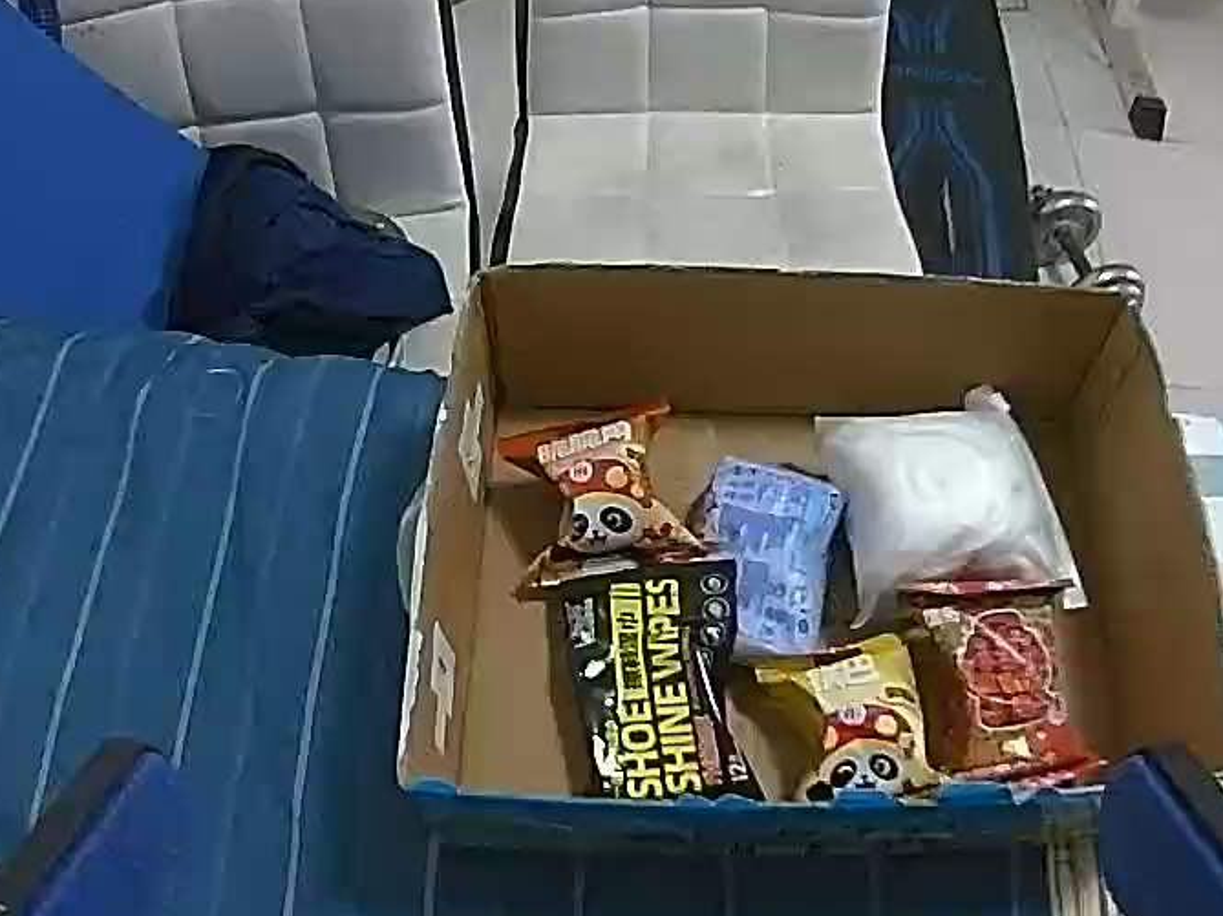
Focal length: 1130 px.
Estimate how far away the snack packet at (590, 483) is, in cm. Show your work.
Physical size ≈ 7.1 cm
Edges: (576, 423), (612, 568)
Size in the image = √((612 − 576)² + (568 − 423)²) = 149 px
Depth = focal length × physical size ÷ size in the image = 1130 × 7.1 ÷ 149 = 53.8 cm
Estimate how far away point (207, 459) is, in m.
0.565
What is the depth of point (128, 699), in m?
0.489
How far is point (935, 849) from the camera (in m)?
0.462
